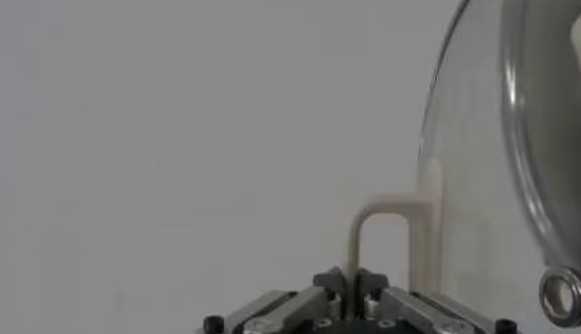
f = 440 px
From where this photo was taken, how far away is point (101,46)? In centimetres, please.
57.3 centimetres
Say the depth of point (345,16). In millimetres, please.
550 millimetres
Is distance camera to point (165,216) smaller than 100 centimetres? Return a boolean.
True
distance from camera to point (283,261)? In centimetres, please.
56.6 centimetres
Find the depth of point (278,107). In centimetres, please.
55.8 centimetres
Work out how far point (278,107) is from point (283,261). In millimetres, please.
196 millimetres
